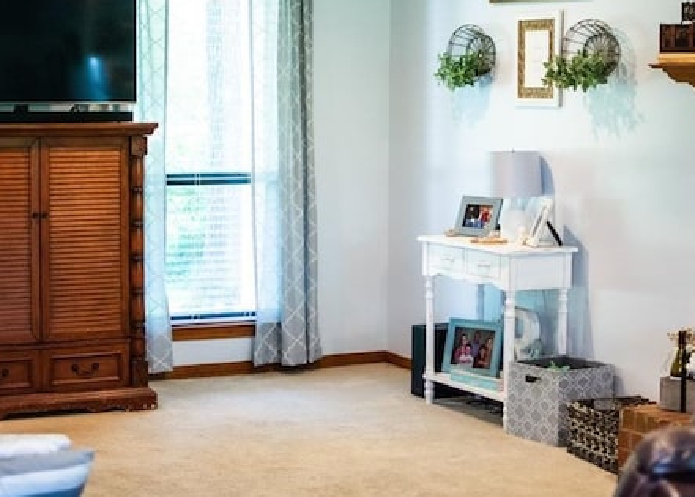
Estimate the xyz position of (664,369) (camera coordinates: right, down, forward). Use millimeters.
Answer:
(1355, 519, 6525)

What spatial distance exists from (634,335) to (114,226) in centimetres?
247

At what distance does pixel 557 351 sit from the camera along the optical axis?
708 centimetres

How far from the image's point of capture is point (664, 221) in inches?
257

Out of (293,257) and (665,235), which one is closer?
(665,235)

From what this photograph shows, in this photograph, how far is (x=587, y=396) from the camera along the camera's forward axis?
6.64m

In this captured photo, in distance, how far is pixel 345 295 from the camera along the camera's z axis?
8495 mm

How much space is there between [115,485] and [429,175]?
289 centimetres

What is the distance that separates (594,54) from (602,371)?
4.61 feet

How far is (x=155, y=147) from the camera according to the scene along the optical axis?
7.75 m

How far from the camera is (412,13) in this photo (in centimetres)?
822

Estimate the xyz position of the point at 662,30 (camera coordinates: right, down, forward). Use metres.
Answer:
(1.26, -0.87, 6.06)

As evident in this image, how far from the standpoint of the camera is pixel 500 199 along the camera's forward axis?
7.31 meters

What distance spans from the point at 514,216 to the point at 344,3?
5.54ft

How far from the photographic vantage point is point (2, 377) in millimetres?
7082

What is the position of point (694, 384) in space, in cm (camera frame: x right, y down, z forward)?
(136, 53, 596)

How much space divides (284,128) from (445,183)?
90cm

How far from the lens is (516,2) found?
290 inches

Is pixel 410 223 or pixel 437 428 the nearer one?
pixel 437 428

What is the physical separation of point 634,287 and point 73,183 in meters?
2.62

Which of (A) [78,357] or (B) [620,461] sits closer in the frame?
(B) [620,461]
